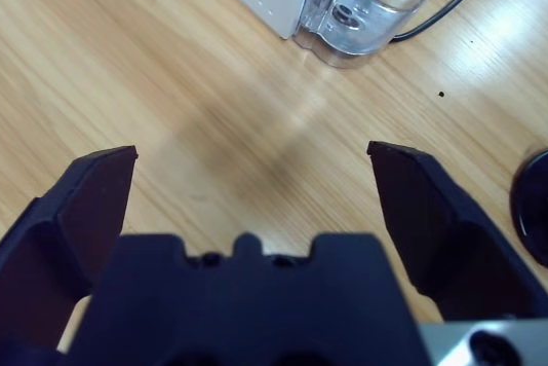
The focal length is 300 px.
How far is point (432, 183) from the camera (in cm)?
8.3
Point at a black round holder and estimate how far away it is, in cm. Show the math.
Pixel: (538, 194)
Edge pixels: (538, 153), (538, 261)
Apparent span = 261 - 153 = 108 px
Actual span ≈ 9.1 cm
Depth = focal length × actual span / apparent span = 300 × 9.1 / 108 = 25.3 cm
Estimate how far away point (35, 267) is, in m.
0.069
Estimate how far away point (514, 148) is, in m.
0.267
